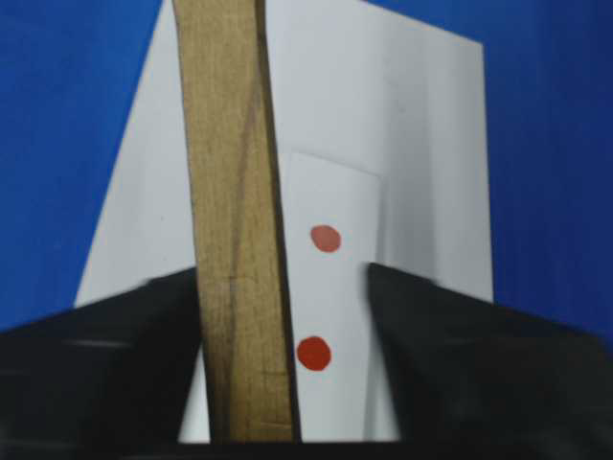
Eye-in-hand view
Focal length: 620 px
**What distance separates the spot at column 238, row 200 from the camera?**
~11.8cm.

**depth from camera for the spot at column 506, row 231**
~37.7cm.

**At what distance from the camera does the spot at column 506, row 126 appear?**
~41.5cm.

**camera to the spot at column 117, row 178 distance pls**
~31.1cm.

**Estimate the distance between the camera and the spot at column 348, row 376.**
~29.7cm.

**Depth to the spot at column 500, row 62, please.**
~43.9cm.

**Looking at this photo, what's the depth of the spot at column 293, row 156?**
~33.9cm.

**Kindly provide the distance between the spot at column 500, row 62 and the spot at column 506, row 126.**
~5.5cm.

